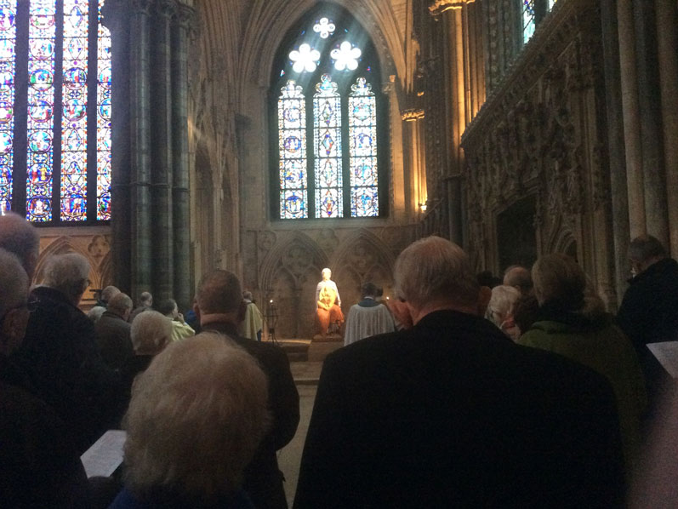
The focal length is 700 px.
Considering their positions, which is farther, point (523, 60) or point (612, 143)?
point (523, 60)

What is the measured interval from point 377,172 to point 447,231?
9838mm

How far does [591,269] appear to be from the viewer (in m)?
6.25

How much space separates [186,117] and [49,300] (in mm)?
10288

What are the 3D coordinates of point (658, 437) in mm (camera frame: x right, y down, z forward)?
(1210, 690, 2642)

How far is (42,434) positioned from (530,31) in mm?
9678

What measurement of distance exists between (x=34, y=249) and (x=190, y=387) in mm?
1748

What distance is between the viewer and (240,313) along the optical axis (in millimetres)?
2811

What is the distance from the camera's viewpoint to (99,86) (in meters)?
17.0

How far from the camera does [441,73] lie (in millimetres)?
14085

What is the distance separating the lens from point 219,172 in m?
18.9

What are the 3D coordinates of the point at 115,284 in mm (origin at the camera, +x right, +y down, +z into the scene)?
(-3899, 526, 12174)

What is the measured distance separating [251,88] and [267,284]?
255 inches

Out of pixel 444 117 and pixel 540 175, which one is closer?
pixel 540 175

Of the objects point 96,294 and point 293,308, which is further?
point 293,308

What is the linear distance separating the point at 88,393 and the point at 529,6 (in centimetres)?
885

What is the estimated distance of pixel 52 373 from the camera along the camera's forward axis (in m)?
2.60

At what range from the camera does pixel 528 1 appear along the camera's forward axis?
383 inches

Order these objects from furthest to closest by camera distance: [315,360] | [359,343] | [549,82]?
[315,360], [549,82], [359,343]

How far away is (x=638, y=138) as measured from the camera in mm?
5221

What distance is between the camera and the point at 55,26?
17.3 m

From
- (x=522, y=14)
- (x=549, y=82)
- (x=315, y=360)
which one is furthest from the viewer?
(x=315, y=360)

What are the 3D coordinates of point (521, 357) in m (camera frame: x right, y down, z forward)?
(0.39, 0.22, 1.51)
